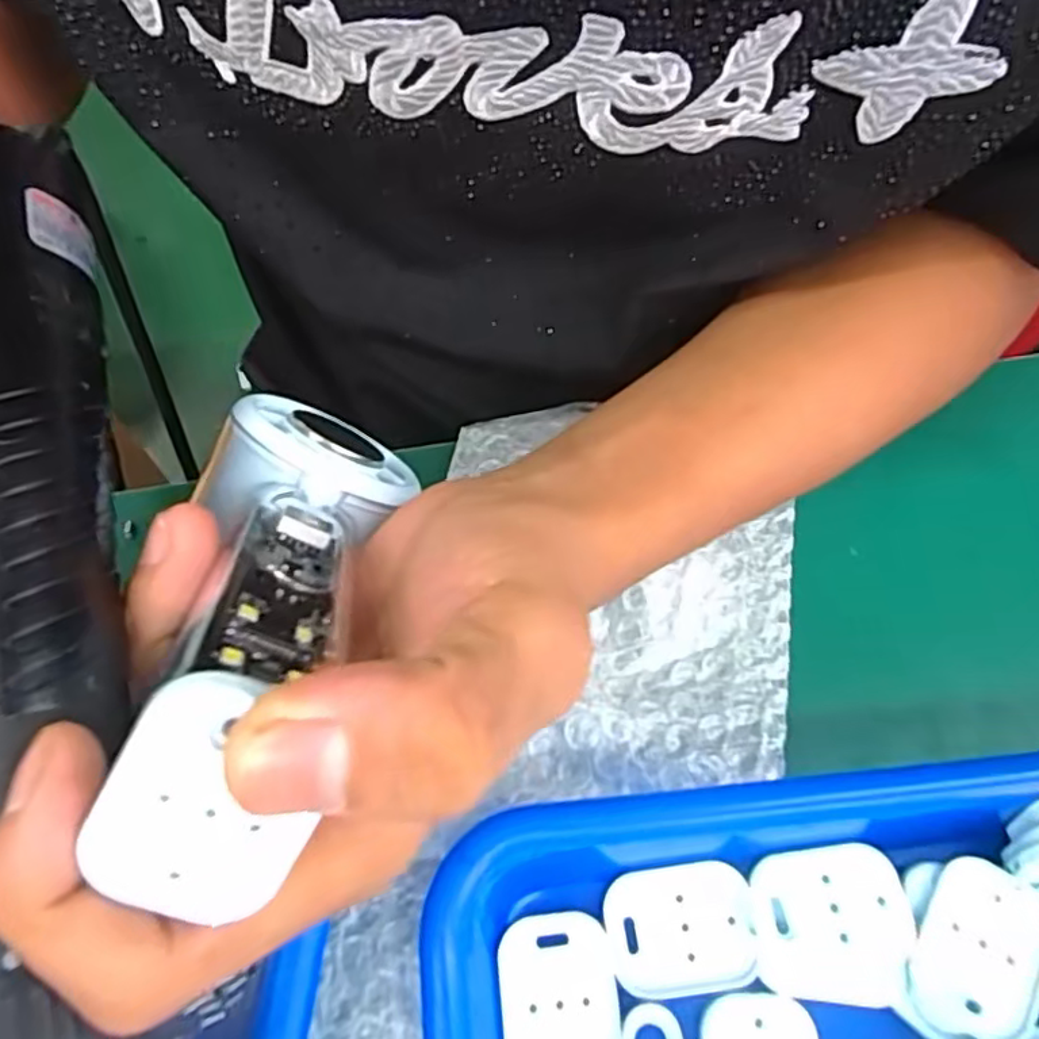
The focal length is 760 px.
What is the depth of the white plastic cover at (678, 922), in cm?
20.1
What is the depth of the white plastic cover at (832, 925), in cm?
19.9
